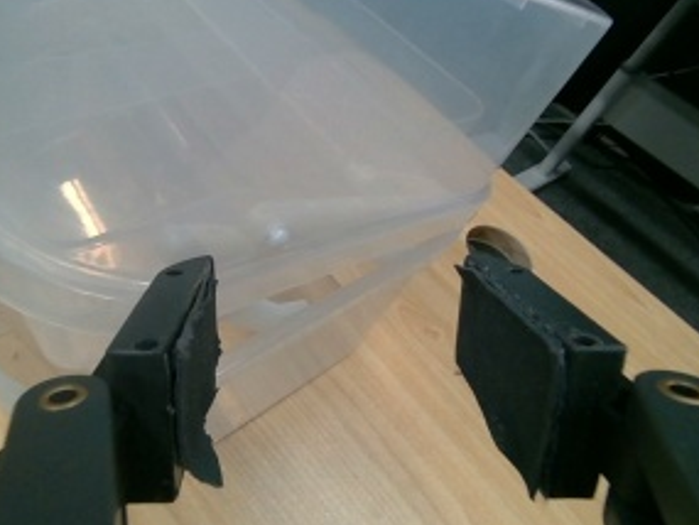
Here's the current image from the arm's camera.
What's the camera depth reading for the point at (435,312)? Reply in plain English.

The camera depth at the point at (435,312) is 32.3 centimeters.

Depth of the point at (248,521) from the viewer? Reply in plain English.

Seen from the camera, the point at (248,521) lies at a depth of 21.4 centimeters.

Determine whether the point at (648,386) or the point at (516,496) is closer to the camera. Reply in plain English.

Measured from the camera, the closer of the point at (648,386) and the point at (516,496) is the point at (648,386).

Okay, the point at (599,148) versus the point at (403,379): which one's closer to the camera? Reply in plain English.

Of the point at (599,148) and the point at (403,379), the lower depth value goes to the point at (403,379).

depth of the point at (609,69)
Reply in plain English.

In this image, the depth of the point at (609,69) is roughly 184.1 centimeters.

